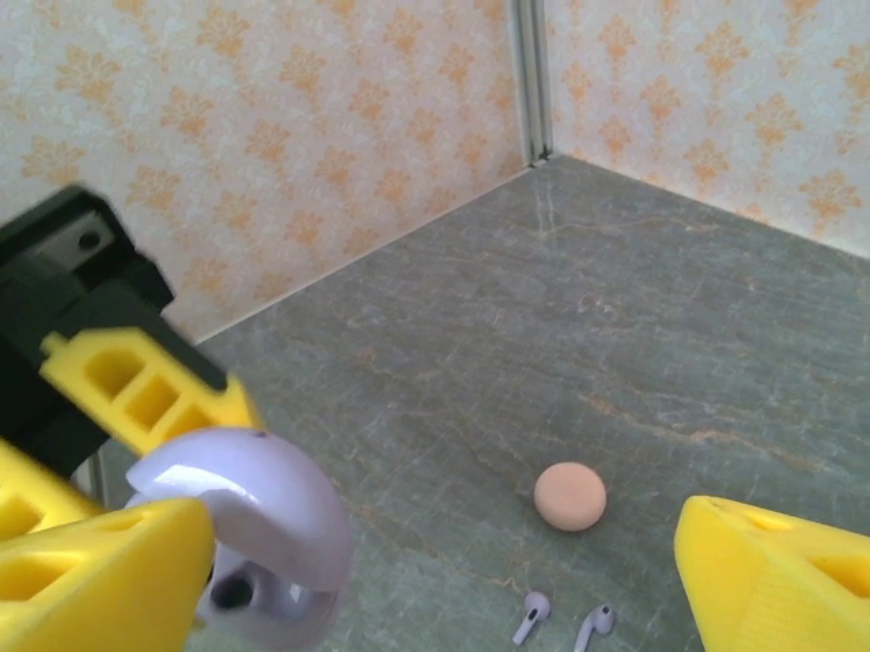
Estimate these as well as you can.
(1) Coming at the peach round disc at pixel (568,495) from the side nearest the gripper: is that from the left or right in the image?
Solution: left
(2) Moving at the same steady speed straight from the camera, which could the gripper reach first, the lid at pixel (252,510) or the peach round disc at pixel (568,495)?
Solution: the lid
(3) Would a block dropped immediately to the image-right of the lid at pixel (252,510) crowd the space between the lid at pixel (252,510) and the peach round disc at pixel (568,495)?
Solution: yes
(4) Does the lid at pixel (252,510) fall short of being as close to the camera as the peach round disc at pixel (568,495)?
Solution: no
